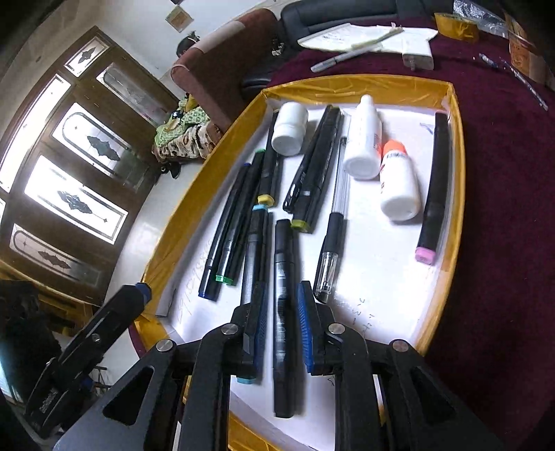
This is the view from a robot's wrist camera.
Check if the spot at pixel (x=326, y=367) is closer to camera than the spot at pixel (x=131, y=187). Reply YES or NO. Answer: YES
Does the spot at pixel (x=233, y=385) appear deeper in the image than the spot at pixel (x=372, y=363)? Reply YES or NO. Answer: YES
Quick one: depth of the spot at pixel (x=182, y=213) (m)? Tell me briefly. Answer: About 0.207 metres from the camera.
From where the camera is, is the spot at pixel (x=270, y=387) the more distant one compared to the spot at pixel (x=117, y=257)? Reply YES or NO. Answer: NO
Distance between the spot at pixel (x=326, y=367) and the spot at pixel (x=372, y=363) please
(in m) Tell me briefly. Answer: Just about 0.017 metres.
